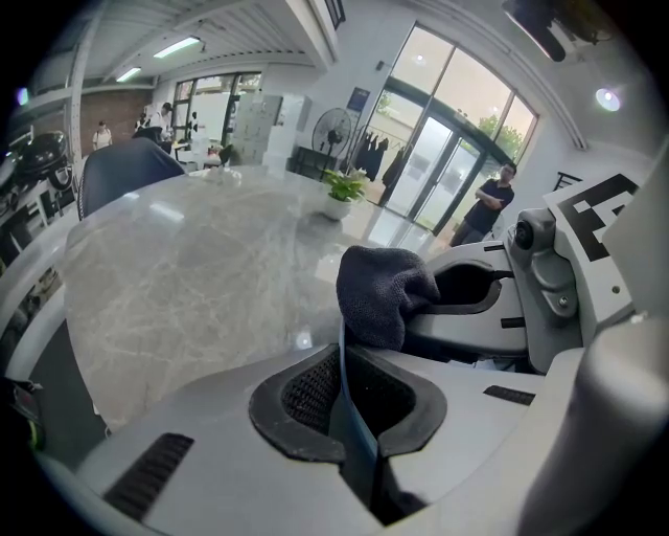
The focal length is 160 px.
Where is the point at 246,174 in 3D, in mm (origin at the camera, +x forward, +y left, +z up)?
(367, 266, 256)

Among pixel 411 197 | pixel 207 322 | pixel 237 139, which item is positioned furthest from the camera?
pixel 411 197

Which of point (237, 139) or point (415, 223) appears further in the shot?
point (415, 223)

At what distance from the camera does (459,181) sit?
2880mm

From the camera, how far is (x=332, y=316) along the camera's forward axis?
14.8 centimetres

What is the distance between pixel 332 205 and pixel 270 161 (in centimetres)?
319.4

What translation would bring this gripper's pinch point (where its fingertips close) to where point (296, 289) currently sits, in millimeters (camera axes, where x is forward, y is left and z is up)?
(45, 53, 28)

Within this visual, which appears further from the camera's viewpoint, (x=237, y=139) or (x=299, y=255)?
(x=237, y=139)

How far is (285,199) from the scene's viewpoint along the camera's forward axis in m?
0.315

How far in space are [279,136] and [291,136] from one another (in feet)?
0.743

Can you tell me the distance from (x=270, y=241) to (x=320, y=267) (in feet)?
0.249

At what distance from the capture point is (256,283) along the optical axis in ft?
0.468

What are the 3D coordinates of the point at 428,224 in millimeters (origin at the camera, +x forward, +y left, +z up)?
(3620, -2217, 1028)

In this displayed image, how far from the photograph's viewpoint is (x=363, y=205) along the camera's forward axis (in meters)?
0.474

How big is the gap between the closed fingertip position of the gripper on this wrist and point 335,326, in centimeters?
3.3

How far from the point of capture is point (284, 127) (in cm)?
216.7

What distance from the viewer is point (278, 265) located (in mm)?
171

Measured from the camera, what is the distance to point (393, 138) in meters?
2.473

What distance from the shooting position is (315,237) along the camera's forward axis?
0.790 ft

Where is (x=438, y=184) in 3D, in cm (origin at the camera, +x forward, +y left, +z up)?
(303.5, -224.7, 184.6)

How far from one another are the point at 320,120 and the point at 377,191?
1.895 m

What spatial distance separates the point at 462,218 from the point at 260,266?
464.9 cm

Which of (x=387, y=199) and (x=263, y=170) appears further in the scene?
(x=387, y=199)

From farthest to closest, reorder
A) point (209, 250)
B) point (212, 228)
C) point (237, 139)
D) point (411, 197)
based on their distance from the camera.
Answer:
point (411, 197)
point (237, 139)
point (212, 228)
point (209, 250)

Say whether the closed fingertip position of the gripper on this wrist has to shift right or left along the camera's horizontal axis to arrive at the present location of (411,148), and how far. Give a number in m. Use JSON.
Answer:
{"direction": "right", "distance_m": 1.485}

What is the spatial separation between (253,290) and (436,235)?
14.247 feet
